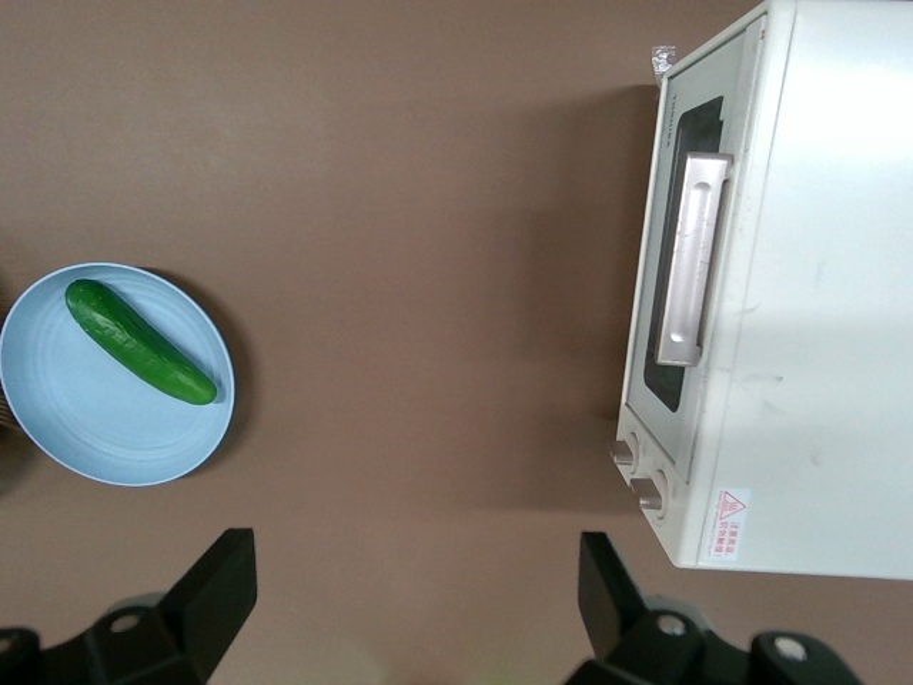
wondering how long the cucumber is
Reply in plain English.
Maybe 158 millimetres.
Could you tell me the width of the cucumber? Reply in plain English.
I'd say 41 millimetres.
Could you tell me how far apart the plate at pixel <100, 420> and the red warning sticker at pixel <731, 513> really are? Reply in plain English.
About 580 millimetres, straight-line.
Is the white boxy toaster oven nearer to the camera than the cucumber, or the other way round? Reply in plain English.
The white boxy toaster oven is in front.
